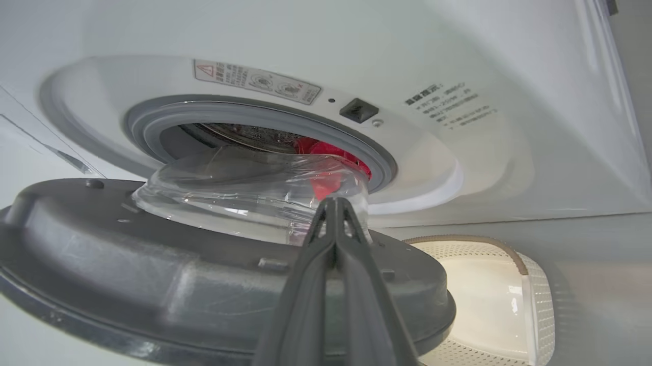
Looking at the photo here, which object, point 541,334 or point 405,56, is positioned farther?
point 541,334

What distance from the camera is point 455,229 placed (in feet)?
1.491

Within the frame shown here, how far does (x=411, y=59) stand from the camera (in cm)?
12.7

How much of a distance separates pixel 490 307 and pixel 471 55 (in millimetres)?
499

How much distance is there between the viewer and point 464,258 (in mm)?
473

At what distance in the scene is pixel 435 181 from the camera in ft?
1.012

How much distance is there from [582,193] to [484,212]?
0.122 meters

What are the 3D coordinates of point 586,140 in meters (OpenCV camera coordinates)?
(0.167, -0.039, 0.154)

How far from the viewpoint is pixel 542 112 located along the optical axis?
0.141 m

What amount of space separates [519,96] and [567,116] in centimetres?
3.4

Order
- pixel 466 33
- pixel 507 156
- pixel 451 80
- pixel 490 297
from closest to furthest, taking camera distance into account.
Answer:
pixel 466 33 < pixel 451 80 < pixel 507 156 < pixel 490 297

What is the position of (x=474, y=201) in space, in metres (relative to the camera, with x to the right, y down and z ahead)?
(0.183, 0.000, 0.308)

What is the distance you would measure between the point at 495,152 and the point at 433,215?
8.94 inches

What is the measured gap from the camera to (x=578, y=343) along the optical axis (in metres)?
0.352

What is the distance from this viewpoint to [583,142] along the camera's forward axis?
6.15 inches

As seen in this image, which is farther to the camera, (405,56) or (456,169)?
(456,169)

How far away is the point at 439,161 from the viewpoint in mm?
259
